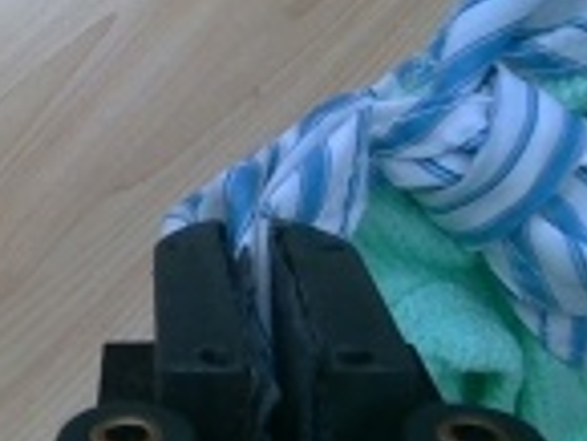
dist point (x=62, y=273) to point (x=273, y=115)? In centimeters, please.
9 cm
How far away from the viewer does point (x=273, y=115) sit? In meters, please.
0.29 m
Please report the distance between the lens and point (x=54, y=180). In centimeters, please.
28 cm
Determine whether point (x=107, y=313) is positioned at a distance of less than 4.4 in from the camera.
no
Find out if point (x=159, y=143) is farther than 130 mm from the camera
yes
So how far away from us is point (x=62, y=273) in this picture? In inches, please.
10 in
